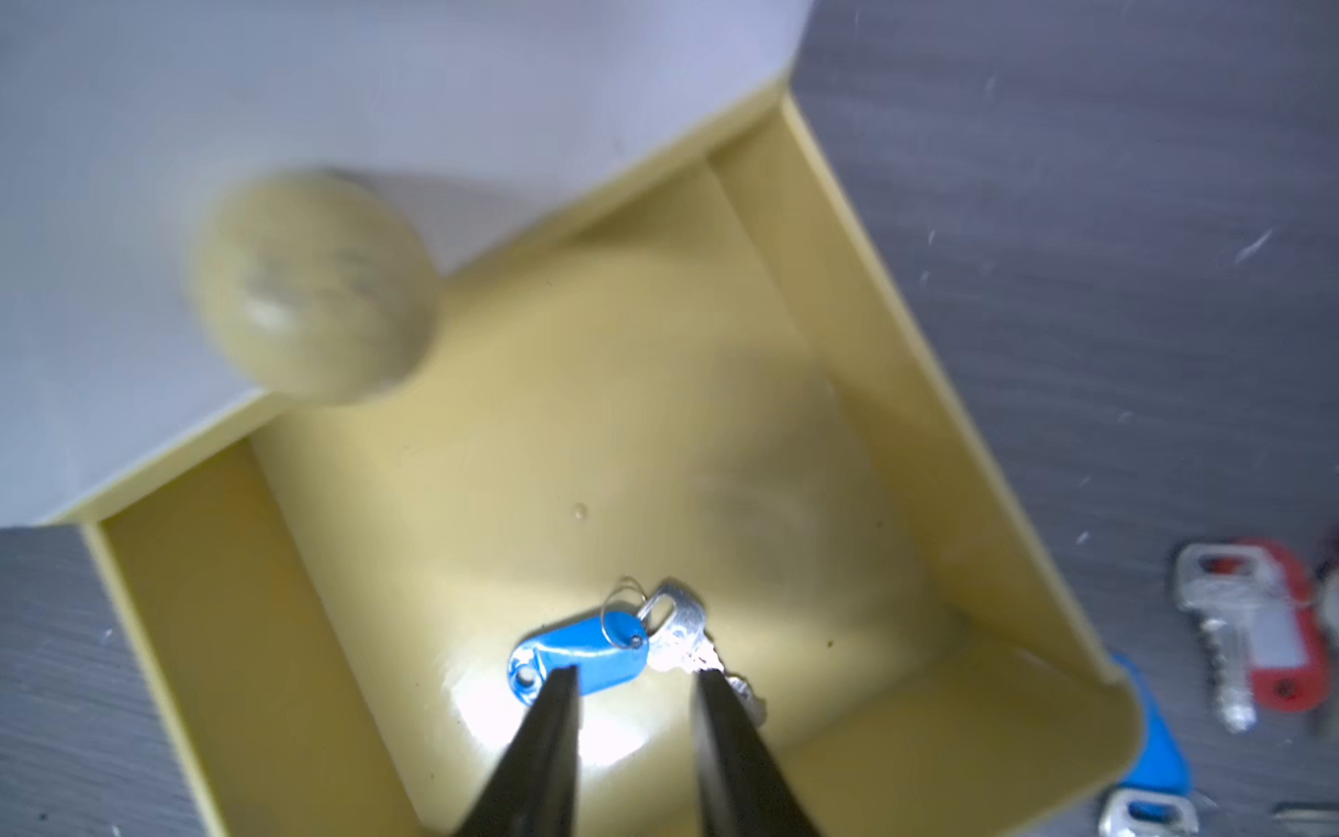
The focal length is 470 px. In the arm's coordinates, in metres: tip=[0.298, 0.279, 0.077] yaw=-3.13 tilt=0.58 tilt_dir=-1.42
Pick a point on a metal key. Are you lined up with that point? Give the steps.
Metal key: at (681, 643)
Spot straight below the gripper: (667, 606)
Gap right in the picture ~ 0.004 m
Gap up in the picture ~ -0.011 m
Picture right, in the arm's axes = (cos(yaw), sin(yaw)) = (cos(-3.13), sin(-3.13)) = (-1.000, -0.012)
Picture up, in the arm's axes = (-sin(yaw), cos(yaw)) = (0.012, -1.000)
Move = gap right * picture right + gap up * picture up = 0.004 * (-1.000, -0.012) + (-0.011) * (0.012, -1.000) = (-0.004, 0.011) m
New position = tip + move = (0.298, 0.279) + (-0.004, 0.011) = (0.294, 0.290) m
Length of the move = sqrt((-0.004)**2 + 0.011**2) = 0.012 m
Lined up (within 0.02 m)? 0.012 < 0.02, so yes
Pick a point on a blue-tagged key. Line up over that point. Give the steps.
Blue-tagged key: at (607, 652)
Spot straight below the gripper: (667, 606)
Gap right in the picture ~ -0.020 m
Gap up in the picture ~ -0.013 m
Picture right, in the arm's axes = (cos(yaw), sin(yaw)) = (cos(-3.13), sin(-3.13)) = (-1.000, -0.012)
Picture up, in the arm's axes = (-sin(yaw), cos(yaw)) = (0.012, -1.000)
Move = gap right * picture right + gap up * picture up = -0.020 * (-1.000, -0.012) + (-0.013) * (0.012, -1.000) = (0.020, 0.013) m
New position = tip + move = (0.298, 0.279) + (0.020, 0.013) = (0.318, 0.292) m
Length of the move = sqrt(0.020**2 + 0.013**2) = 0.024 m
Lined up before the move (within 0.02 m)? 0.024 >= 0.02, so no
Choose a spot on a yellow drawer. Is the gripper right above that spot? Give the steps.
Yellow drawer: at (676, 402)
Spot straight below the gripper: (667, 606)
Gap right in the picture ~ 0.003 m
Gap up in the picture ~ 0.063 m
Picture right, in the arm's axes = (cos(yaw), sin(yaw)) = (cos(-3.13), sin(-3.13)) = (-1.000, -0.012)
Picture up, in the arm's axes = (-sin(yaw), cos(yaw)) = (0.012, -1.000)
Move = gap right * picture right + gap up * picture up = 0.003 * (-1.000, -0.012) + 0.063 * (0.012, -1.000) = (-0.002, -0.063) m
New position = tip + move = (0.298, 0.279) + (-0.002, -0.063) = (0.296, 0.216) m
Length of the move = sqrt((-0.002)**2 + (-0.063)**2) = 0.063 m
Lined up (within 0.02 m)? 0.063 >= 0.02, so no
